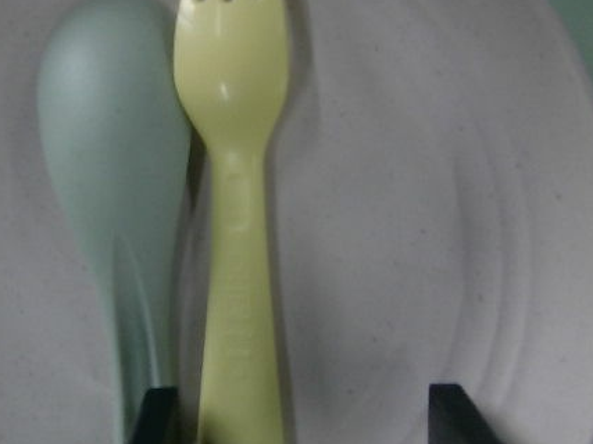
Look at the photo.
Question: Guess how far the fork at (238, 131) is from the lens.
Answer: Roughly 14.6 cm.

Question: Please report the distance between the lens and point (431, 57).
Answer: Roughly 15.2 cm.

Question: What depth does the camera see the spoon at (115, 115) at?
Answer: Roughly 14.1 cm.

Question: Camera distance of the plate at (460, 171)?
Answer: Roughly 15.6 cm.

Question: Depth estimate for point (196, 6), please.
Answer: Roughly 14.2 cm.

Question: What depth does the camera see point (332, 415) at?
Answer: Roughly 16.1 cm.

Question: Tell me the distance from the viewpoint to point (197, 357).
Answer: Roughly 15.9 cm.

